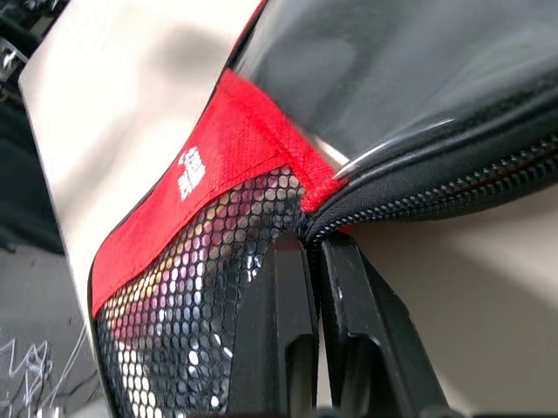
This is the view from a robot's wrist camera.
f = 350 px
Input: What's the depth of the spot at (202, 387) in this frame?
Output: Approximately 0.103 m
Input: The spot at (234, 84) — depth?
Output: Approximately 0.136 m
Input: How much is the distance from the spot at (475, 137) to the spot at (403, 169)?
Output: Approximately 0.014 m
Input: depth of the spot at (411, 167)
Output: Approximately 0.069 m
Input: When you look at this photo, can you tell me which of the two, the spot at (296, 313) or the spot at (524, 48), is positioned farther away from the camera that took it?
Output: The spot at (524, 48)
